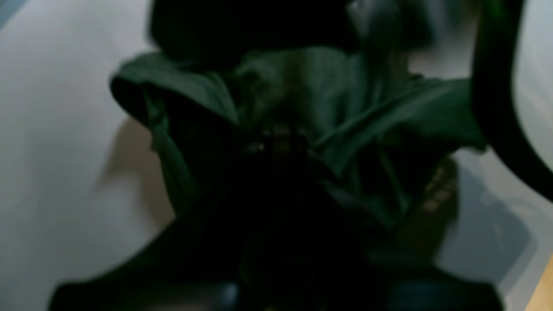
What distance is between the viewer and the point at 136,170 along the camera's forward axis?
0.164 metres

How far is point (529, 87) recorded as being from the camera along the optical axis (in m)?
0.176

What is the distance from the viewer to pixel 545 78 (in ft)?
0.584

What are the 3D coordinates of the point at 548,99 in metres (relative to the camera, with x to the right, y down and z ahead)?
(0.203, -0.044, 0.174)

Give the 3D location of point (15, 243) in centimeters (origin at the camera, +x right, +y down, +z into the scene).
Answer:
(-17.7, 5.7, 15.2)

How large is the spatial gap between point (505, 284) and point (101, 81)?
313 mm

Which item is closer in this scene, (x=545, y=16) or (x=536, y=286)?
(x=536, y=286)

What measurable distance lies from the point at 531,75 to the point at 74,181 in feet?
1.140

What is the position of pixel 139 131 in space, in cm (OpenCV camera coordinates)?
(-10.3, -1.9, 17.1)

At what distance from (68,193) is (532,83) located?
35.0cm

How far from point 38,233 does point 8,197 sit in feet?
0.120

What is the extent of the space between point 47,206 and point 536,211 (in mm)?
331

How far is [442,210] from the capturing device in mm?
155

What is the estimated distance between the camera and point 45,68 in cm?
18.3

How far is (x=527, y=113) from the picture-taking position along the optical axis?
17.0 cm

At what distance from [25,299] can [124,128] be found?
0.125 metres

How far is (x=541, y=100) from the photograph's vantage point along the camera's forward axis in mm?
174

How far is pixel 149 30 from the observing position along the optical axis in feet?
0.622

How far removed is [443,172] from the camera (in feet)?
0.528

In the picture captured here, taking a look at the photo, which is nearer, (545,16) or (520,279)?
(520,279)
